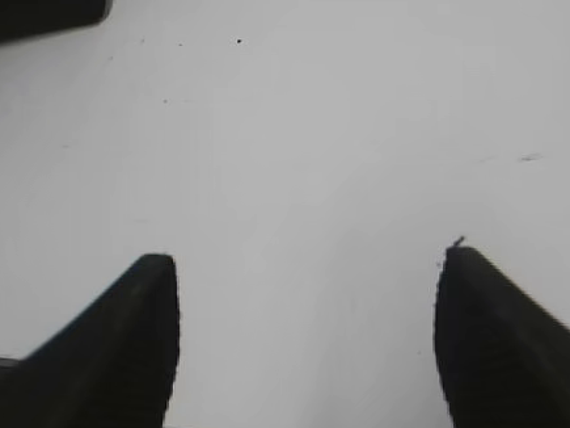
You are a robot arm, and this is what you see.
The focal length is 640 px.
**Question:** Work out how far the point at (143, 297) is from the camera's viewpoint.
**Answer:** 10 centimetres

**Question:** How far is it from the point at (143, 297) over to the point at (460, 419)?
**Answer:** 6 centimetres

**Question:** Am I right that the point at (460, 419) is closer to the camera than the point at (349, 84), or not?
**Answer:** yes

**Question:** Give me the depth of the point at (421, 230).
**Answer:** 39 centimetres

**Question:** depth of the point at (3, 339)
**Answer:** 38 centimetres

